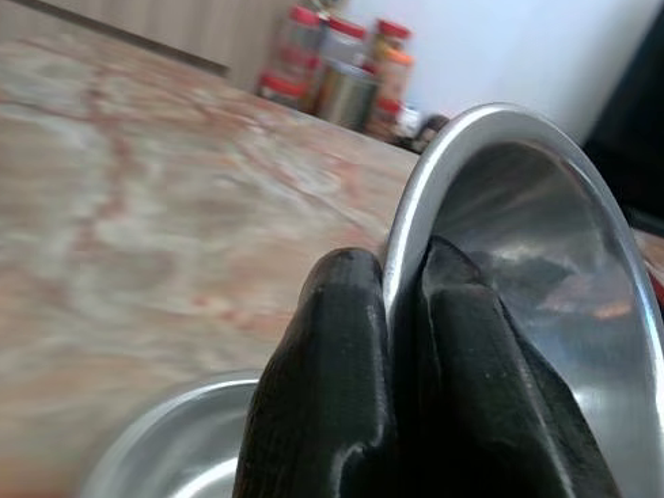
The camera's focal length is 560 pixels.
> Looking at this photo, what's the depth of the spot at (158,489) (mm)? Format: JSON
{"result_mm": 241}
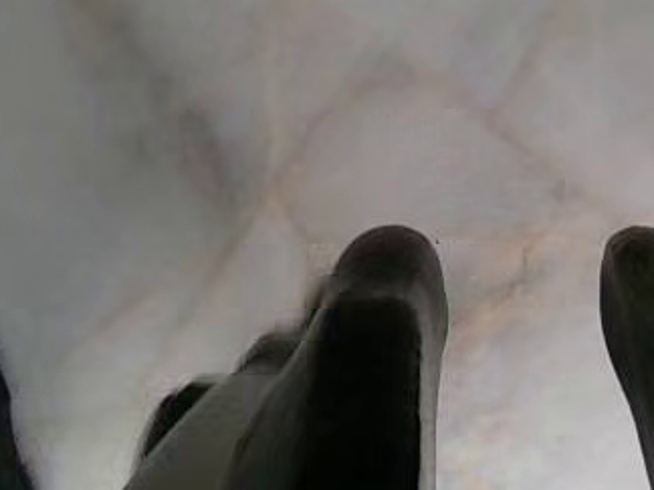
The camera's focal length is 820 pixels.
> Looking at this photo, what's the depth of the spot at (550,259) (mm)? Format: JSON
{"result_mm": 630}
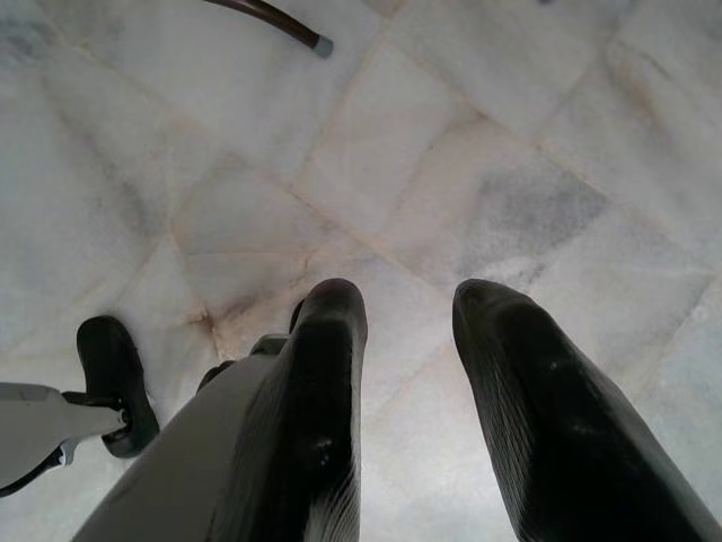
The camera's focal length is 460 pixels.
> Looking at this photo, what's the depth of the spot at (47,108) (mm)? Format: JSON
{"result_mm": 670}
